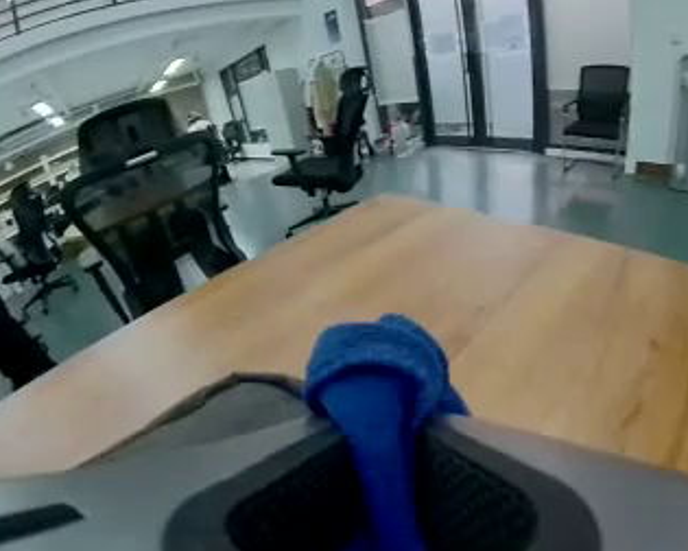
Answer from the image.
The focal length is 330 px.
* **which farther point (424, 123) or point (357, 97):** point (424, 123)
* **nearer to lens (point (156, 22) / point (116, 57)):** point (156, 22)
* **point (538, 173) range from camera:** 2.76 metres
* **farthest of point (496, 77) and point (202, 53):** point (202, 53)
